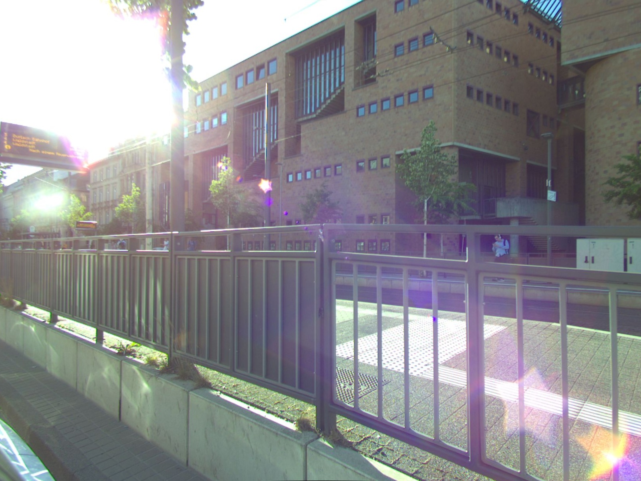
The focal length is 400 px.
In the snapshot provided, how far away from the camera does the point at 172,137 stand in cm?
314

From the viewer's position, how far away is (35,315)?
17.0 ft

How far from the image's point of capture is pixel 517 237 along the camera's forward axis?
2966 centimetres

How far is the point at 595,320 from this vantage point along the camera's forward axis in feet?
24.8

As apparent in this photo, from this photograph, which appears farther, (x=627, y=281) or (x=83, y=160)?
(x=627, y=281)

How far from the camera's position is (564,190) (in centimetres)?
3723

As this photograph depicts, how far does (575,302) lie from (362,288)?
6186 millimetres

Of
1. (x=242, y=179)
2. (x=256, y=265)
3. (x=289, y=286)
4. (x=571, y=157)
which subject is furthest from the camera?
(x=242, y=179)

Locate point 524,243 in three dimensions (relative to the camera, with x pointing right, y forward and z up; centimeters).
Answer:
(1663, 3240, -20)

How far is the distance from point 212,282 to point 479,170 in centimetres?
2370

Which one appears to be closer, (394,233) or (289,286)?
(289,286)

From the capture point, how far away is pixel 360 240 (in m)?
32.5

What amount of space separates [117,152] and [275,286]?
6330 cm

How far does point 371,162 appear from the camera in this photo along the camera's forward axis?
108ft

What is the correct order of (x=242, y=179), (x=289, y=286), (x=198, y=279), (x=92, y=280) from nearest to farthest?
(x=92, y=280) → (x=289, y=286) → (x=198, y=279) → (x=242, y=179)

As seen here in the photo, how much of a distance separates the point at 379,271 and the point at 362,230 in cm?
1565

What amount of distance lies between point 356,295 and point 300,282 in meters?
4.54

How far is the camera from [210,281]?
1657cm

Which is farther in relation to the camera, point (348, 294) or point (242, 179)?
point (242, 179)

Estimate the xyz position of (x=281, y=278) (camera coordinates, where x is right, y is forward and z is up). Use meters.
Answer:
(-1.59, 16.45, -1.52)

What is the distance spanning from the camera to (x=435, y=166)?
15.0 m

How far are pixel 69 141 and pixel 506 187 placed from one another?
32.2 metres

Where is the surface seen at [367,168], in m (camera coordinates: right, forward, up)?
(3.77, 32.16, 5.62)
